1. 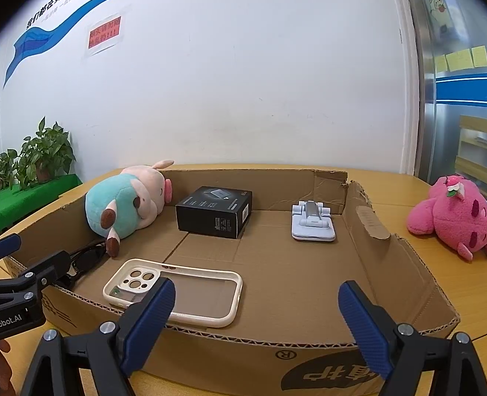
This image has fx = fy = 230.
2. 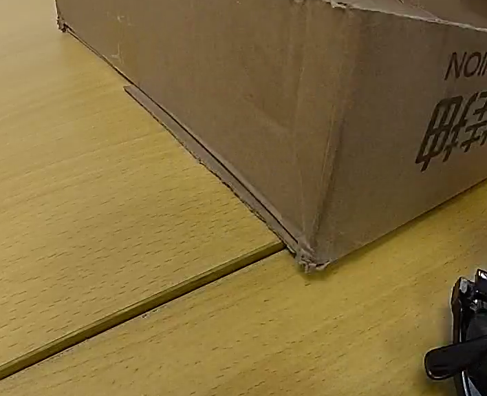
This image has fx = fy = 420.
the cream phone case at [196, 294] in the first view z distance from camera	22.4cm.
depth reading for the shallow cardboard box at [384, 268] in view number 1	19.5cm.
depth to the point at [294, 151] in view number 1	87.2cm.
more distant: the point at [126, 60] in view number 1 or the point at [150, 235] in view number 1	The point at [126, 60] in view number 1.
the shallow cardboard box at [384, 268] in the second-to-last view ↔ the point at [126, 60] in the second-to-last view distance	119.7cm.
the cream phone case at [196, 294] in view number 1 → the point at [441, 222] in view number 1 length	39.8cm.
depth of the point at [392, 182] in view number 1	66.4cm.
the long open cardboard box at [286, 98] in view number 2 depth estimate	12.1cm.
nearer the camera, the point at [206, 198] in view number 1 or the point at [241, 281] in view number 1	The point at [241, 281] in view number 1.
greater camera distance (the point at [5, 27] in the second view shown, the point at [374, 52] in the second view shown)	The point at [5, 27] in the second view shown.
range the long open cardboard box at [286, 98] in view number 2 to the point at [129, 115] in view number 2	13.1cm.
